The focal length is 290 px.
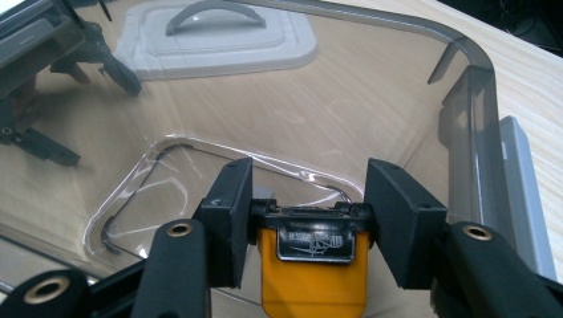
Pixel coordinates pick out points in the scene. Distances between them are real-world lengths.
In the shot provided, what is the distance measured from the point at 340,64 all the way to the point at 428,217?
29.7 cm

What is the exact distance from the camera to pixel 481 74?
0.388 ft

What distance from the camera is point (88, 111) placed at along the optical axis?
29.4 centimetres

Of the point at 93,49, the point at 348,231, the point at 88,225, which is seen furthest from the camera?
the point at 93,49

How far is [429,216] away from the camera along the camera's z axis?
0.069 meters

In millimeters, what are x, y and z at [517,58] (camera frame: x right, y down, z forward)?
(284, -120, 344)

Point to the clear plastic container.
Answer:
(465, 164)

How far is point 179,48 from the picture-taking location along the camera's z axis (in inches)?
14.00

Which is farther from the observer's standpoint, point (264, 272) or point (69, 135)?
point (69, 135)

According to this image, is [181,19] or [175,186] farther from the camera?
[181,19]

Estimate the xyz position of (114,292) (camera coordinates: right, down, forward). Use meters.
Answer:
(-0.036, 0.029, 0.062)

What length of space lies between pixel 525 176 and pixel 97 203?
0.270 m

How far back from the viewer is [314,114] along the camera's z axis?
286mm

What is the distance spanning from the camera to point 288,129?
274 millimetres

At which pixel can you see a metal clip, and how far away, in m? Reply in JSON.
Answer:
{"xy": [312, 259], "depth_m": 0.086}

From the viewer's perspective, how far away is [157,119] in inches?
11.24

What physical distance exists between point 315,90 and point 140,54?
0.703ft

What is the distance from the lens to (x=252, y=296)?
0.187 metres

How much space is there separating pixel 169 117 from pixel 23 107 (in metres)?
0.112
